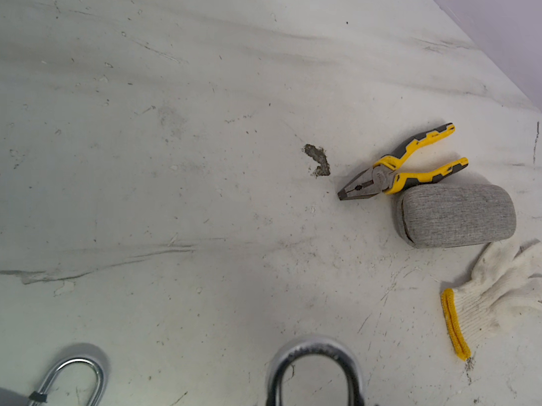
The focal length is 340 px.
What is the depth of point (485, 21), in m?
0.444
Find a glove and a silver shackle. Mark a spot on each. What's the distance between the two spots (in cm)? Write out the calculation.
Glove: at (506, 290), depth ≈ 38.4 cm
Silver shackle: at (38, 398), depth ≈ 18.2 cm
Offset in the image plane ≈ 36.9 cm
Depth offset = 38.4 − 18.2 = 20.2 cm
Distance = √(offset in the image plane² + depth offset²) = √(36.9² + 20.2²) = 42.1 cm
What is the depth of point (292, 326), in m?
0.265
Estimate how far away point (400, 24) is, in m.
0.383
